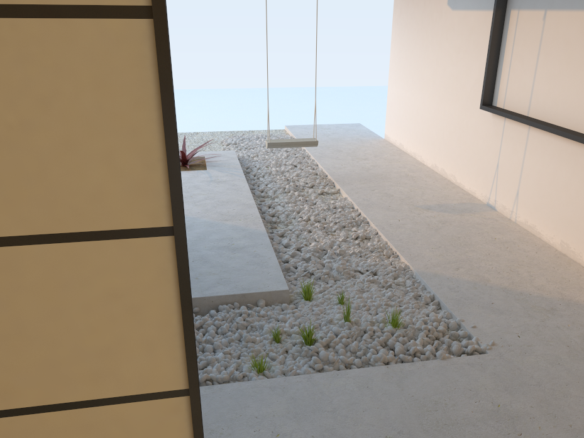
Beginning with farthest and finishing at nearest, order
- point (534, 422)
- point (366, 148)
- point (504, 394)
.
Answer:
point (366, 148), point (504, 394), point (534, 422)

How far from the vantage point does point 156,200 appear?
28.1 inches

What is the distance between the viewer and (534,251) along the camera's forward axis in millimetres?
3697

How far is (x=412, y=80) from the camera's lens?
238 inches

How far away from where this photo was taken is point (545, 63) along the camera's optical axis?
3768 millimetres

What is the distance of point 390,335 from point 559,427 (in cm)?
85

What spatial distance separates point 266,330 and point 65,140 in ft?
7.13

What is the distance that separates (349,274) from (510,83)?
2.01 meters

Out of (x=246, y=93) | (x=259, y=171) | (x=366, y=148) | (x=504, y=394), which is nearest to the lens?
(x=504, y=394)

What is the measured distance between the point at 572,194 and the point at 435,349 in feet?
5.31

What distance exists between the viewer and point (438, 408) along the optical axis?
2179 millimetres

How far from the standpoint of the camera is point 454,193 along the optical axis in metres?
4.89

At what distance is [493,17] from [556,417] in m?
3.13

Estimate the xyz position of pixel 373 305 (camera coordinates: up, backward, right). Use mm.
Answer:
(-473, -3018, 450)

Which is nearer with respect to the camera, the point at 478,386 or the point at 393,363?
the point at 478,386

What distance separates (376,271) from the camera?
346 cm

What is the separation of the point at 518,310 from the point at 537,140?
1514 millimetres

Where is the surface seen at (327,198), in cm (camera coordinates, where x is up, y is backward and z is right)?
(17, -488, 31)

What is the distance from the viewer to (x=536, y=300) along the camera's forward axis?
120 inches

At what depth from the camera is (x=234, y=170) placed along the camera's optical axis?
17.6 feet

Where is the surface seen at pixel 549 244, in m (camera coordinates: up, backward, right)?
(-0.17, -3.80, 1.78)

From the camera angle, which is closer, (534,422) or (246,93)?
(534,422)

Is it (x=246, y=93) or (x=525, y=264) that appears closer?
(x=525, y=264)
